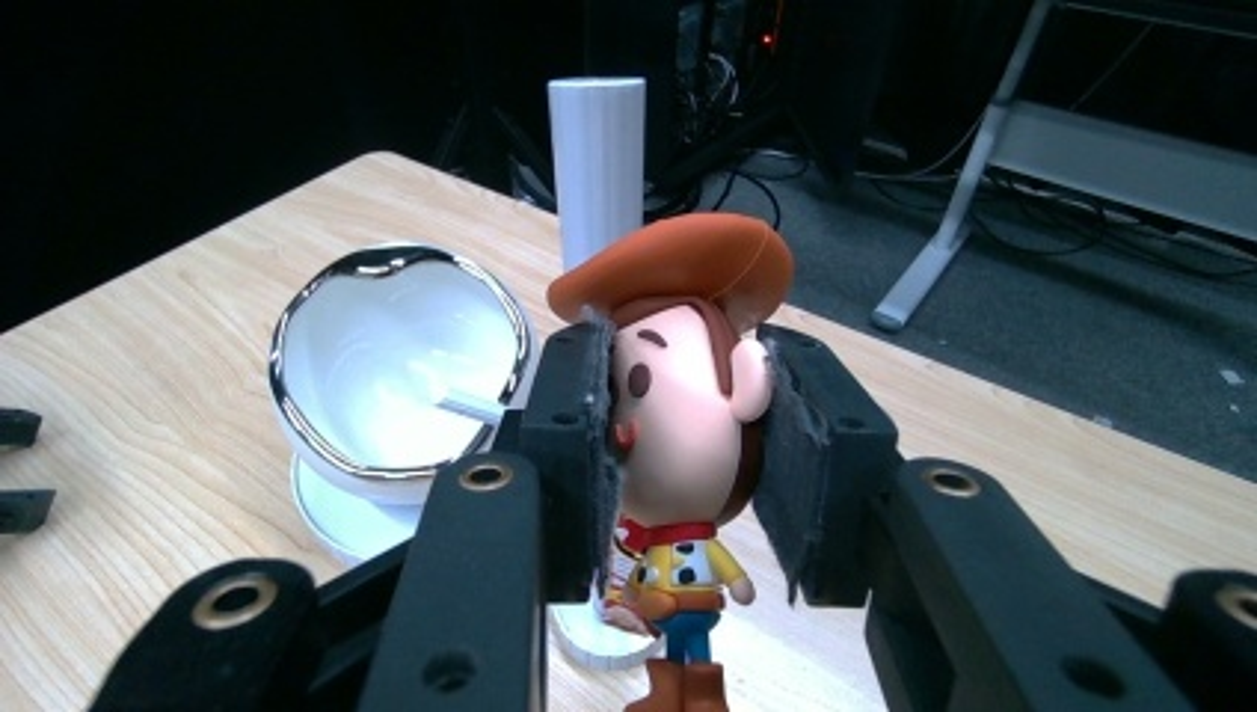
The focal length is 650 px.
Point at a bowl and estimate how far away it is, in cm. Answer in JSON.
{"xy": [404, 348], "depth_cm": 37.6}
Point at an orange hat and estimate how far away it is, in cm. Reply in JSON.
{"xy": [710, 256], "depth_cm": 9.9}
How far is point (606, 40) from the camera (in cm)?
135.7
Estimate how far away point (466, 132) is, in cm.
150.2
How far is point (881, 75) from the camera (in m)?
1.373
